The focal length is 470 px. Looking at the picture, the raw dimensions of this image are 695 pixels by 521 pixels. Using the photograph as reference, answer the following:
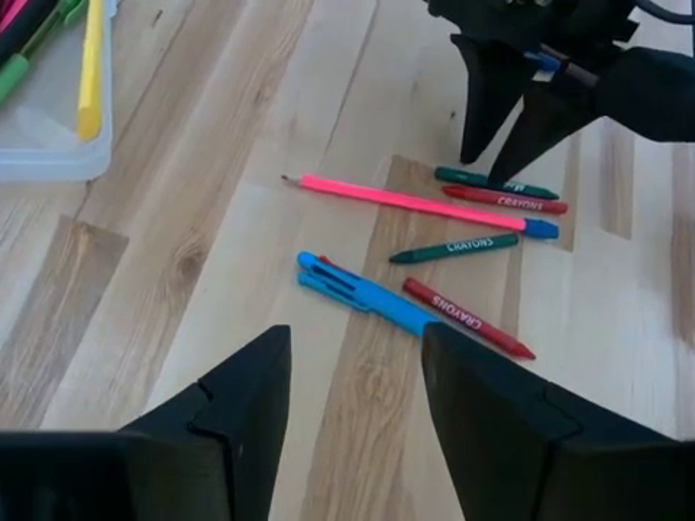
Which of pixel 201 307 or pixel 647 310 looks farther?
pixel 647 310

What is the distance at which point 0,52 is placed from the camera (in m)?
0.253

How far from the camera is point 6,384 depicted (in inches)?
8.47

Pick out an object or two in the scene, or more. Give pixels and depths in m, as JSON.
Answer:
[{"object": "red crayon", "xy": [466, 317], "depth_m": 0.281}, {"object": "blue pen", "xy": [361, 294], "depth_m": 0.265}]

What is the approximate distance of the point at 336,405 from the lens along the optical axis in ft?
0.820

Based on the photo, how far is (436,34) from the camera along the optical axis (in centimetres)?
36.4

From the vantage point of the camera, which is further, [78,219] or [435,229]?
[435,229]

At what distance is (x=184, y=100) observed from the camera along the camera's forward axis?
293mm

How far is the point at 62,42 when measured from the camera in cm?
28.3

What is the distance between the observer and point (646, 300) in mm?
322

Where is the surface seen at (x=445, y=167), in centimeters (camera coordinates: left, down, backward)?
(-6.5, -6.3, -32.2)

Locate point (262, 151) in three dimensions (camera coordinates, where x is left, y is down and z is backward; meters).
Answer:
(0.054, -0.069, -0.293)

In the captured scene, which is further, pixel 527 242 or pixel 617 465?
pixel 527 242

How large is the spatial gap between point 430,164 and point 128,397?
0.760ft

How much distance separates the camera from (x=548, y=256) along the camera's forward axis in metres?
0.315

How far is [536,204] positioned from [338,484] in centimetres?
21.8

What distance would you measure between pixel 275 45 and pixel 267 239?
0.483 feet

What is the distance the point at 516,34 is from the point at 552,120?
0.050 meters
